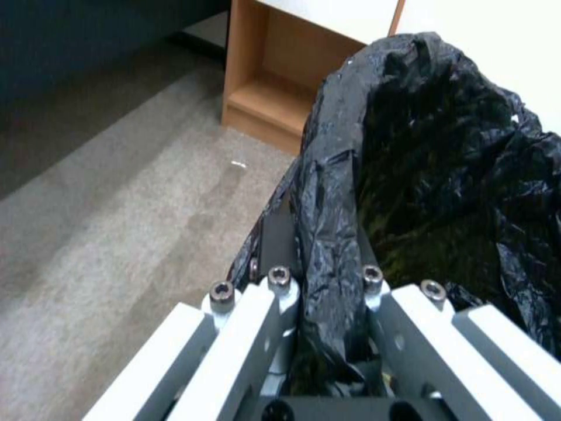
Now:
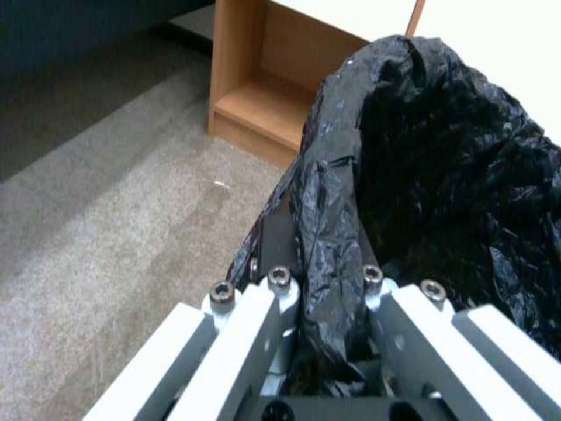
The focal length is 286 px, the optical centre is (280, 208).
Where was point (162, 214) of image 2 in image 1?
[191, 186]
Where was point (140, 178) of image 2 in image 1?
[169, 158]
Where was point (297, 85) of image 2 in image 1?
[295, 82]
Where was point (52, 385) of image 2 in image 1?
[125, 304]
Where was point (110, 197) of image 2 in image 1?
[146, 173]
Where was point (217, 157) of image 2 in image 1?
[231, 143]
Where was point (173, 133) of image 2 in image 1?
[191, 123]
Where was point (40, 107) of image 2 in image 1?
[75, 103]
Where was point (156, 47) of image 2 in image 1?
[166, 52]
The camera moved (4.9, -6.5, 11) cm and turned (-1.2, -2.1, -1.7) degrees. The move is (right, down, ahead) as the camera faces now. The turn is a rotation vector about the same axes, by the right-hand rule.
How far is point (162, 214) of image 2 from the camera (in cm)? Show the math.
Match in image 1: (191, 186)
Lens distortion: small
Without the rotation = (191, 186) rotated by (1.2, 2.1, 1.7) degrees = (203, 178)
Parallax in x = 203 − 162 = 41 px
Pixels from centre = 203 − 280 = -77 px
Depth = (focal length × move right − pixels from centre × move ahead) / parallax = (286 × 4.9 − (-77) × 11) / 41 = (1401.4 − (-847)) / 41 = 2248.4 / 41 = 54.8 cm
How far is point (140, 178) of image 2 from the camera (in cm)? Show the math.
Match in image 1: (169, 158)
Lens distortion: small, but non-square pixels can throw off triangulation
Depth ≈ 59.3 cm
